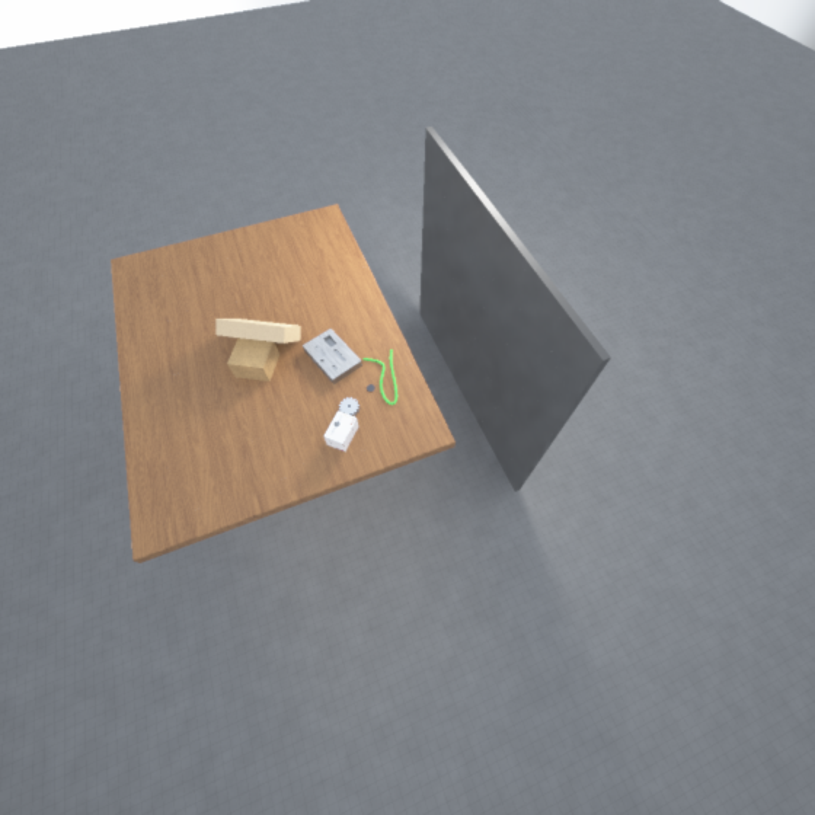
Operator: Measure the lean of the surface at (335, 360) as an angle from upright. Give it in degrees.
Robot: 88
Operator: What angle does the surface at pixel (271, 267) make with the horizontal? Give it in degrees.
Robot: 0
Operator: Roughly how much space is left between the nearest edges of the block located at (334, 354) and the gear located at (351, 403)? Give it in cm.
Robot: 5.9
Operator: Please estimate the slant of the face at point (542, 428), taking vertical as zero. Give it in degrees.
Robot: 0
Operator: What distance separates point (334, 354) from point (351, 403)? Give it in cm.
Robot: 15.0
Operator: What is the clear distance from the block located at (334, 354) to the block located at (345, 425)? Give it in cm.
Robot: 10.2
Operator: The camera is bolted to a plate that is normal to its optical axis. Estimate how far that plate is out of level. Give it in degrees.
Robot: 30
